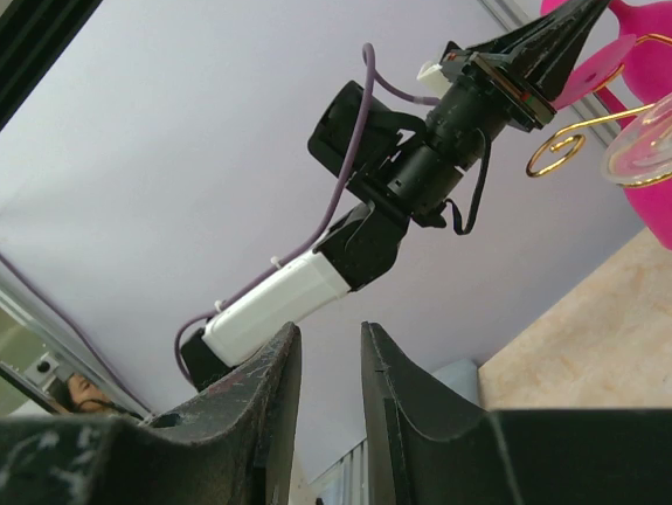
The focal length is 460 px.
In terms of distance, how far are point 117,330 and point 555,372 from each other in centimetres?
81.9

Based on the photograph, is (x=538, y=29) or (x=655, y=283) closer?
(x=538, y=29)

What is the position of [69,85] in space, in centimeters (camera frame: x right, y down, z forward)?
(-47.4, -29.6, 82.4)

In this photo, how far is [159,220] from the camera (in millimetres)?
872

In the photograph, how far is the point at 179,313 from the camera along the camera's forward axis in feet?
3.005

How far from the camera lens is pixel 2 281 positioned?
2.986 ft

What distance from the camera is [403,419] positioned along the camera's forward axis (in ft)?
0.238

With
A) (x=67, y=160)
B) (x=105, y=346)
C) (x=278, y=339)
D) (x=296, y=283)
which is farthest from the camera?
(x=105, y=346)

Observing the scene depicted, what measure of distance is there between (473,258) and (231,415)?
2.723ft

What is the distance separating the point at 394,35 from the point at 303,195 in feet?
1.021

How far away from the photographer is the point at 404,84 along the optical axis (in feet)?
2.586

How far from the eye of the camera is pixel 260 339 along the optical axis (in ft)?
1.563

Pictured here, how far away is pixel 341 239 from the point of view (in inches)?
16.22

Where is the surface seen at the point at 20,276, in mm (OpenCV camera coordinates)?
(-635, 49, 923)

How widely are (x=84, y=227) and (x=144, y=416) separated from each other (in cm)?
40.8

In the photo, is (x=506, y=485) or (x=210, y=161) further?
(x=210, y=161)

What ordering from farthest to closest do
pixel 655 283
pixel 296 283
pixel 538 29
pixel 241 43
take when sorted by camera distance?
pixel 241 43, pixel 655 283, pixel 296 283, pixel 538 29

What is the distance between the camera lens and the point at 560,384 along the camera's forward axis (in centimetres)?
63.6

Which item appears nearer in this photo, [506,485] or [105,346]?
[506,485]

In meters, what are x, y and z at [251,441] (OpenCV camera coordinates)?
(-0.012, 0.027, 0.065)

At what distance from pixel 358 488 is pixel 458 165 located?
2.253 ft

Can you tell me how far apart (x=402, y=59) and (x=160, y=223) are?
53.0 centimetres

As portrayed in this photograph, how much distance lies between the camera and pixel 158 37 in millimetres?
794
